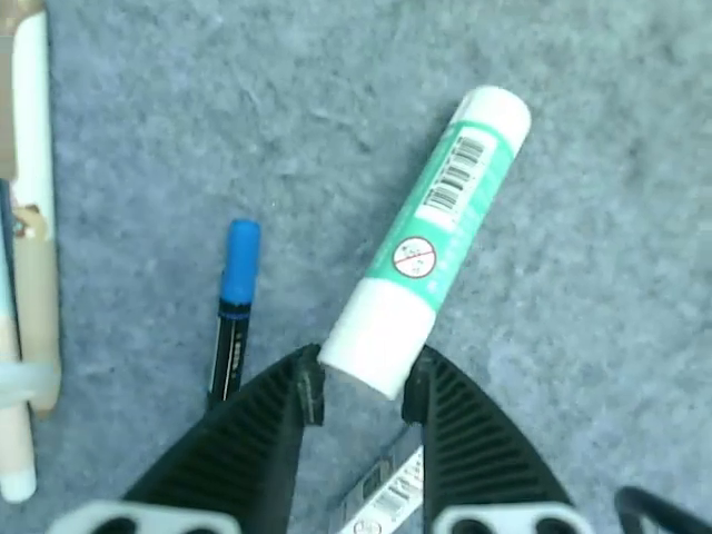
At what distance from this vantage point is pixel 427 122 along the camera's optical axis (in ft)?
0.47

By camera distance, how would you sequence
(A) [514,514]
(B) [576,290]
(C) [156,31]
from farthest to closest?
1. (B) [576,290]
2. (C) [156,31]
3. (A) [514,514]

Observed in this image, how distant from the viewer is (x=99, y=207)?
0.15m

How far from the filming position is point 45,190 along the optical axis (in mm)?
144

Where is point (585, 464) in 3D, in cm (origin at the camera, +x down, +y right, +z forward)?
(7.2, 8.0, 18.5)

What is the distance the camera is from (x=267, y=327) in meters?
0.17

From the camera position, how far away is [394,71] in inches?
5.47

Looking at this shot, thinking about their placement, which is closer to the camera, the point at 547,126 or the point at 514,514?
the point at 514,514

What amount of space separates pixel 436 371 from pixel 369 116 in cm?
7.4

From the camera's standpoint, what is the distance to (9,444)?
174mm

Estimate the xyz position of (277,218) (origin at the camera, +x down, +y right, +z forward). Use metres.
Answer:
(-0.015, -0.028, 0.153)

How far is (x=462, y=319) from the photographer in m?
0.17

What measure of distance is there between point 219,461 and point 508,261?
105mm

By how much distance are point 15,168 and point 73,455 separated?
0.11 meters

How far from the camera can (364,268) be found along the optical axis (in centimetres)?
15.9

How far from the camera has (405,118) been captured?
143mm

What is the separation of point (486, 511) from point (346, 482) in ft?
0.41

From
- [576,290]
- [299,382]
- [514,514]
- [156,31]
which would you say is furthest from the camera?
[576,290]

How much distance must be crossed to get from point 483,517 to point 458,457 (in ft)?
0.05

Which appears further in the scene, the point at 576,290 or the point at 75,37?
the point at 576,290

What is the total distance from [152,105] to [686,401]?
19.8 cm

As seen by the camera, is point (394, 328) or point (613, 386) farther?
point (613, 386)

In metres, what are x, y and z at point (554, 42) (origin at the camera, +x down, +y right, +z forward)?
(-0.061, 0.050, 0.136)
